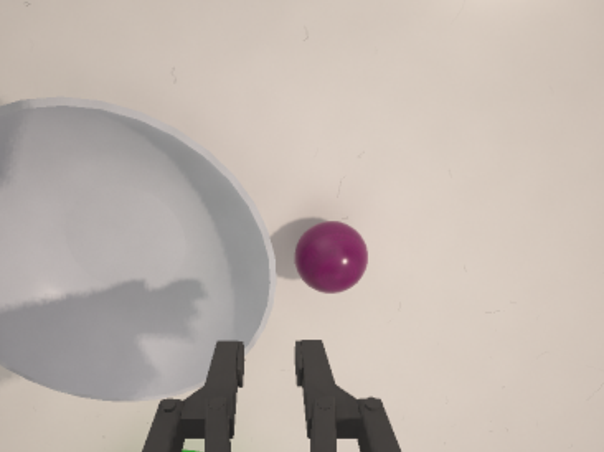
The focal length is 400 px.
**Question:** Quick check: fingertips to the ball, along the approach axis, how far? No need to be exact.
**Answer:** about 6 centimetres

**Question:** Compute the lateral displacement of the ball from the center of the fingertips. No need to be exact.
**Answer:** 3 centimetres to the right

**Question:** Which way is the bowl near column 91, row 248 from the fingertips, left or right, and how far? No need to be exact.
**Answer:** 10 centimetres to the left

**Question:** What forward distance along the gripper's pointing direction separates the fingertips from the bowl? No need to be exact.
**Answer:** about 8 centimetres

